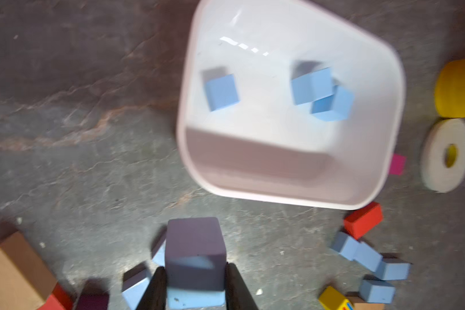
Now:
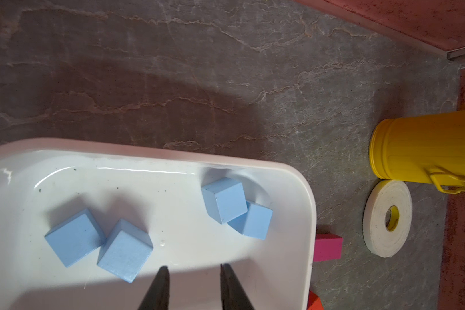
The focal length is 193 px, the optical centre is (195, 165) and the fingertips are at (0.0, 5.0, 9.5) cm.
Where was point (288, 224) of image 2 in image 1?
[371, 109]
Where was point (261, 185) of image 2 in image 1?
[341, 80]
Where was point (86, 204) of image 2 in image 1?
[229, 73]
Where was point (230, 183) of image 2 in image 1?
[321, 69]
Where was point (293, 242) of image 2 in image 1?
[376, 123]
